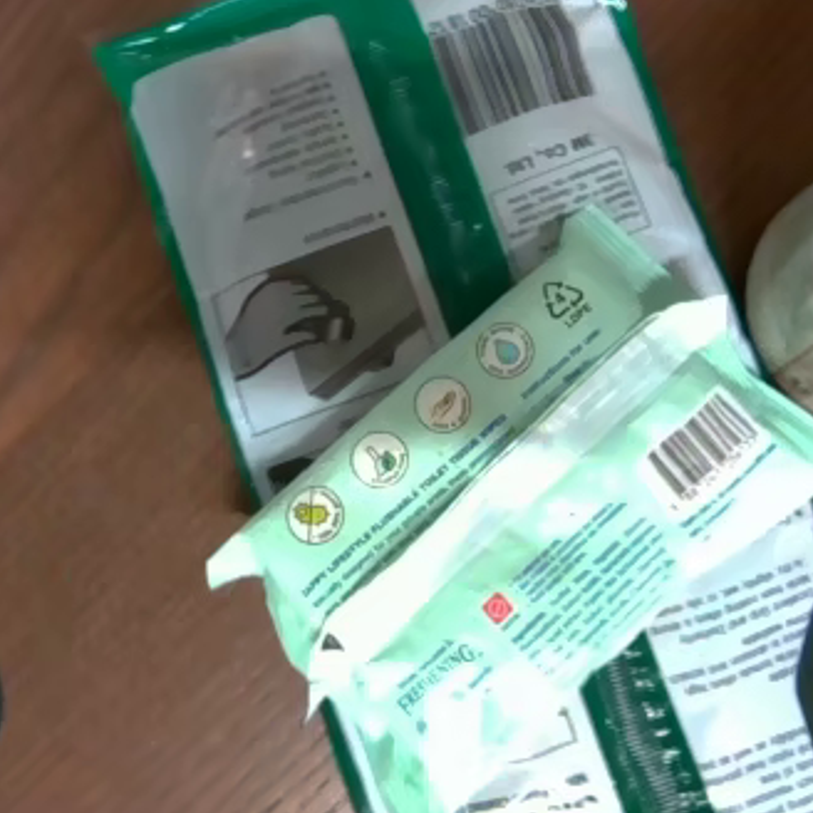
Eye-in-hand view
Input: If a cloth is pulled across the picture starting from the left edge, which gets covered first: the packet seen at x=385, y=479 or the barcode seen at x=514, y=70?
Output: the packet
Input: A person faces the camera. To push the barcode toward the packet seen at x=385, y=479, which way should they slide it, their left or right?
Output: right
